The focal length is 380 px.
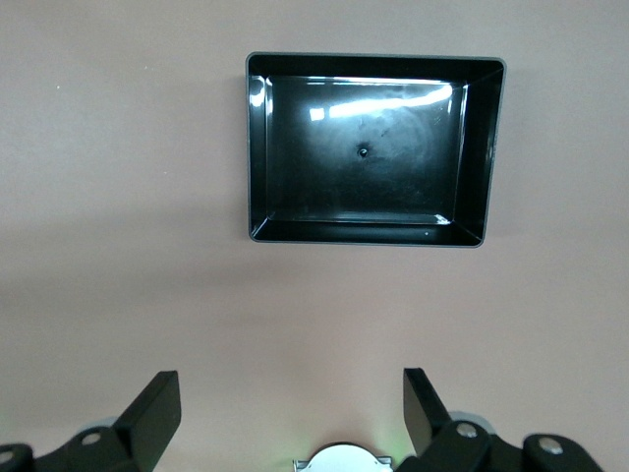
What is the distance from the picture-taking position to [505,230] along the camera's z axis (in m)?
0.610

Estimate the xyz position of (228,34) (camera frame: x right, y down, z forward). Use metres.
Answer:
(-0.128, -0.294, 0.548)

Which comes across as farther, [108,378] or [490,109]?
[108,378]

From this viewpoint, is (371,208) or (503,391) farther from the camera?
(503,391)

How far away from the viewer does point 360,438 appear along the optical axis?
0.713 metres

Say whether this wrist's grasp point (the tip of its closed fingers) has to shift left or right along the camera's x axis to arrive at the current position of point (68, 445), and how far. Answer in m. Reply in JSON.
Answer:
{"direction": "left", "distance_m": 0.056}

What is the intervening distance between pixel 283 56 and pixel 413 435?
44.9 centimetres

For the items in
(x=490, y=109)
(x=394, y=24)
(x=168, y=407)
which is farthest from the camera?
(x=394, y=24)

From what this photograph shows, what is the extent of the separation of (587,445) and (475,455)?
2.755ft

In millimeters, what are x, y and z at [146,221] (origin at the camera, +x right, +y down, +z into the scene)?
(-277, -26, 618)

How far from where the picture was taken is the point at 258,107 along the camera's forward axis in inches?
21.26

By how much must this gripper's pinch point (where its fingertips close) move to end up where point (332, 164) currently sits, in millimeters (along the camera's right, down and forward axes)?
(35, -173, 428)

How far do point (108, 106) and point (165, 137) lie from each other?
0.096m

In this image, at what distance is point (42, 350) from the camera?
68.0 centimetres

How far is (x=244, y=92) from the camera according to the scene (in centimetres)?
56.8

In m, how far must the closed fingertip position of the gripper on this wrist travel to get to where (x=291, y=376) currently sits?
0.553

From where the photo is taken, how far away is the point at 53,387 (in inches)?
27.57

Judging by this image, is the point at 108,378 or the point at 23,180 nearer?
the point at 23,180

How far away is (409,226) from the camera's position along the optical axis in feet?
1.970

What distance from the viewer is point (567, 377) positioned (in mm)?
671

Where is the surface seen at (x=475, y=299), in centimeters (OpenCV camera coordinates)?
(26.7, 10.4, 64.0)

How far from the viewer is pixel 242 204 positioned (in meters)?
0.609

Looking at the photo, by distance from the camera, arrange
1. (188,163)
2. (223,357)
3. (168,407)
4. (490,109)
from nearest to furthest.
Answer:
(168,407)
(490,109)
(188,163)
(223,357)

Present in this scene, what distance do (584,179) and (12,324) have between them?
991 millimetres

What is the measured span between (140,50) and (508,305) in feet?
2.324

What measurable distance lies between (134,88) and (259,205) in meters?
0.259

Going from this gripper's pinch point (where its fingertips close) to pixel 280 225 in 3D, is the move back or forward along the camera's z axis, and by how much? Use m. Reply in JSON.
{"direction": "forward", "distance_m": 0.428}
